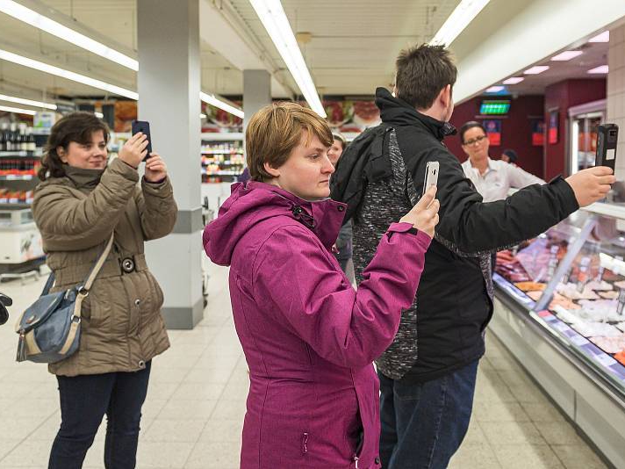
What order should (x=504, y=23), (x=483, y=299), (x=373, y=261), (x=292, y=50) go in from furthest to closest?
1. (x=504, y=23)
2. (x=292, y=50)
3. (x=483, y=299)
4. (x=373, y=261)

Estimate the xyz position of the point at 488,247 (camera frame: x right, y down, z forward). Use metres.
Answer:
(0.48, 0.03, 1.71)

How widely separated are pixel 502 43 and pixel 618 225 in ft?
18.9

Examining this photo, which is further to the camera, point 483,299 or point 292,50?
point 292,50

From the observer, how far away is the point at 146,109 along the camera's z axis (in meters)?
6.19

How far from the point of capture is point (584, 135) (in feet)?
41.0

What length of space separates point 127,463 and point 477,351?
4.91 ft

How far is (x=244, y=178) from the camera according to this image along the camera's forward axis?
16.7ft

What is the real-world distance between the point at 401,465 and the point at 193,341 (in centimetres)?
411

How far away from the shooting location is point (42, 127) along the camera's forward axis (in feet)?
33.4

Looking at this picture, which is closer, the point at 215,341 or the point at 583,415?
the point at 583,415

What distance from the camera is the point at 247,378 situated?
4.79 metres

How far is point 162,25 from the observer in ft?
20.3

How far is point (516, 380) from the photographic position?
4722 millimetres

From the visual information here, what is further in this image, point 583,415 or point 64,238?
point 583,415

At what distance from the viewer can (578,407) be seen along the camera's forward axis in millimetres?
3582

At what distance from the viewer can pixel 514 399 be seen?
432 centimetres

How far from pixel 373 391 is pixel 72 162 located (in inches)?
63.8

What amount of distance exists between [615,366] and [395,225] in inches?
87.8

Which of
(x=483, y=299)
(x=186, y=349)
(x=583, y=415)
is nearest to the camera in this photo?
(x=483, y=299)

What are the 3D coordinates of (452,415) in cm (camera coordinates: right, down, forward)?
(45, 58, 202)

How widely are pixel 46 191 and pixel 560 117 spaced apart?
12791mm

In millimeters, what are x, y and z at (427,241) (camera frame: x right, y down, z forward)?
(253, 15, 1397)
